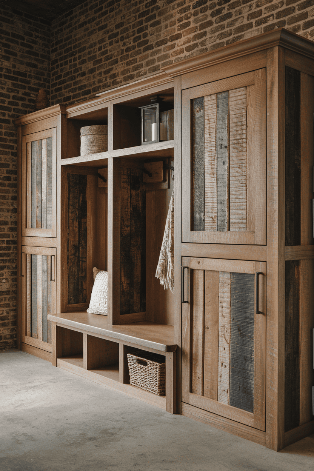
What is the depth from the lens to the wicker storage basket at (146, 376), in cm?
336.3
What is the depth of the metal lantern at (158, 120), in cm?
348.2
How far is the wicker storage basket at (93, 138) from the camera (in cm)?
407.0
